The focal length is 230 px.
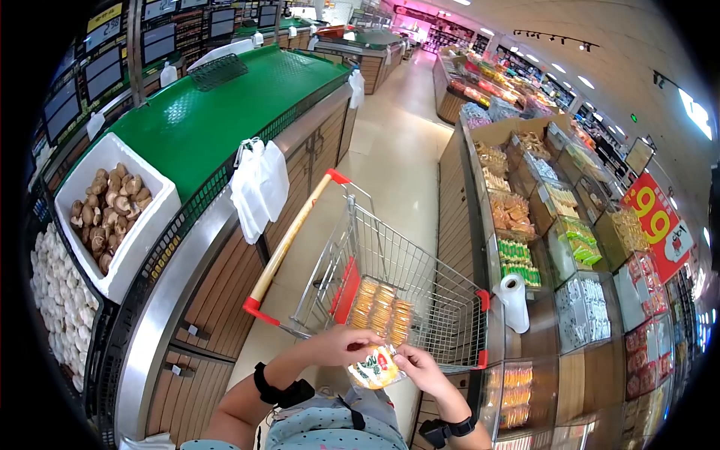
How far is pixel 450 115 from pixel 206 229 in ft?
13.42

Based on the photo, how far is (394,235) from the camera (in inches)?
33.67

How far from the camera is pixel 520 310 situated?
719mm

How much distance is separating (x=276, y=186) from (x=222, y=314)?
1.926ft

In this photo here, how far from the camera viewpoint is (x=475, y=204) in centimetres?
137.3

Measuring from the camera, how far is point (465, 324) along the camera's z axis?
37.40 inches

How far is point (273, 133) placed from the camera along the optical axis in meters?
0.86

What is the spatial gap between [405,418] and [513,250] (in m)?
1.16

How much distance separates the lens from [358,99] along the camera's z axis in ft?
5.84

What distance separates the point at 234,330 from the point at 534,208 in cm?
176.5

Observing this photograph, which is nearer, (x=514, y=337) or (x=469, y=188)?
(x=514, y=337)

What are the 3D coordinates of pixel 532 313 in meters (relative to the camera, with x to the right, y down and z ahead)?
(0.886, 0.535, 1.005)

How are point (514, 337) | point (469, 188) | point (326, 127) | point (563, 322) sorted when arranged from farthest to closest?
point (469, 188) > point (326, 127) > point (514, 337) > point (563, 322)

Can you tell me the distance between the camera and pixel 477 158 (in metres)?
1.47

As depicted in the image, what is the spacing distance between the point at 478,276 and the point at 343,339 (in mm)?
914

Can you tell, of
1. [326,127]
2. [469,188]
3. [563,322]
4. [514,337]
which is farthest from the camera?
[469,188]

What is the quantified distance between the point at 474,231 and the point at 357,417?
1.13m

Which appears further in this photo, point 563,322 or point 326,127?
point 326,127

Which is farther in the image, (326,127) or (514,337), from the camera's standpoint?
(326,127)

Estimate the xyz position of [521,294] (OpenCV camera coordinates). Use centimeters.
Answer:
(52.9, 27.6, 68.5)

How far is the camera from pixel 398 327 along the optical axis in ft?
2.95

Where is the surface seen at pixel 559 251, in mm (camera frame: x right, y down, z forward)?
(816, 146, 779)

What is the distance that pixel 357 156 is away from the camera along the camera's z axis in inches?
95.30
